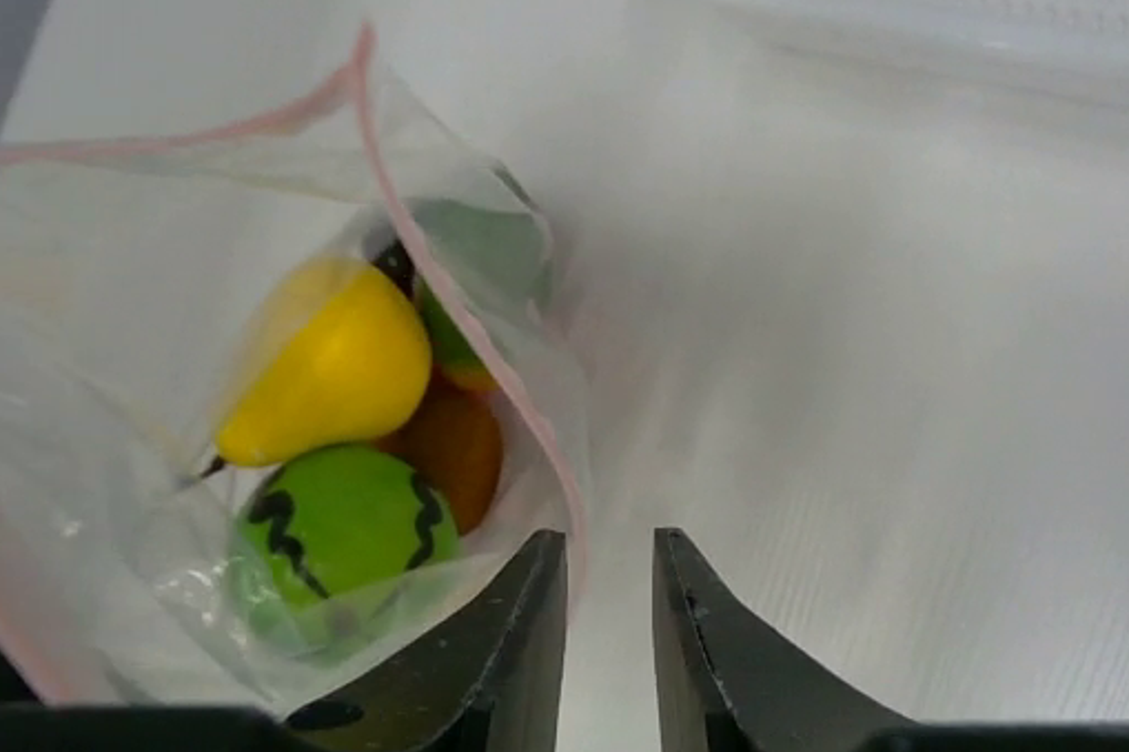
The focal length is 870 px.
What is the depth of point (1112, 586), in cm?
33.7
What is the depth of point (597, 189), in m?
0.445
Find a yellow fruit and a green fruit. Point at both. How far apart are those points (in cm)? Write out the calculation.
Yellow fruit: at (340, 349), depth: about 30.4 cm
Green fruit: at (344, 517), depth: about 30.5 cm
Difference in the image plane: about 5.9 cm
Depth difference = 30.5 - 30.4 = 0.1 cm
Straight-line distance = sqrt(difference in the image plane^2 + depth difference^2) = sqrt(5.9^2 + 0.1^2) = 5.9 cm
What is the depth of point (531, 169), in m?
0.461
